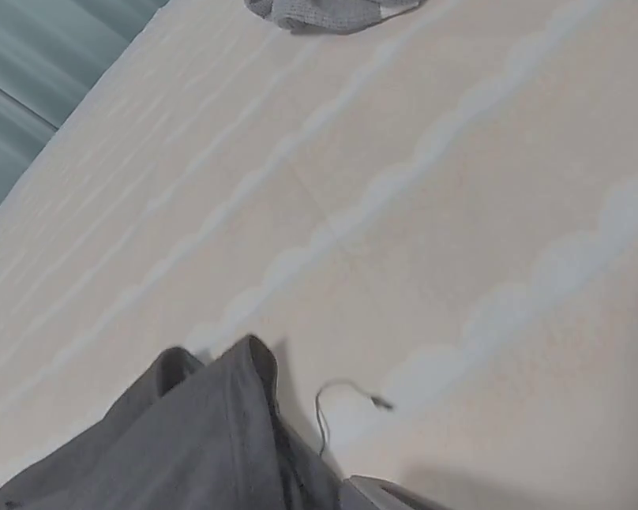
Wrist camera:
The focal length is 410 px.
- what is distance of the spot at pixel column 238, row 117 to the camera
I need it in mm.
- Approximately 291 mm
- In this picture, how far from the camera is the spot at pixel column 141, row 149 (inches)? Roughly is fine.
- Approximately 15 in
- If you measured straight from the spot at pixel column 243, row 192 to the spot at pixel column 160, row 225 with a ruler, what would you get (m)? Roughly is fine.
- Approximately 0.08 m
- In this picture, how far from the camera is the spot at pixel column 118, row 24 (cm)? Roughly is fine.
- Approximately 114 cm
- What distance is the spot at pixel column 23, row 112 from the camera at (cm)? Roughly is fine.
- Approximately 117 cm
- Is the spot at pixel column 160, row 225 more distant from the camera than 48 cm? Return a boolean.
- False
